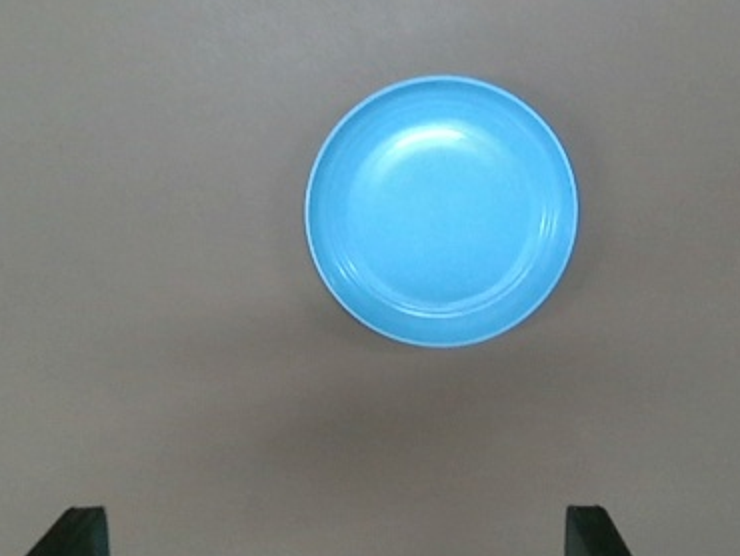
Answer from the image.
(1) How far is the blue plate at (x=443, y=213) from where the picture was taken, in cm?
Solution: 57.6 cm
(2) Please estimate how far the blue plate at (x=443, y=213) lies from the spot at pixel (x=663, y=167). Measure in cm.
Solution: 16.9 cm
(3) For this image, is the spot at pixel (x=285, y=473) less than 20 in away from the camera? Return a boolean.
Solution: false
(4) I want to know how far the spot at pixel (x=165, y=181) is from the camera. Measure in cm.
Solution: 57.9 cm
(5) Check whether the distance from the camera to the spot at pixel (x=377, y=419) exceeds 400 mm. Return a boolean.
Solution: true
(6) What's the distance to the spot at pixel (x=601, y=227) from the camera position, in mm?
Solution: 581 mm
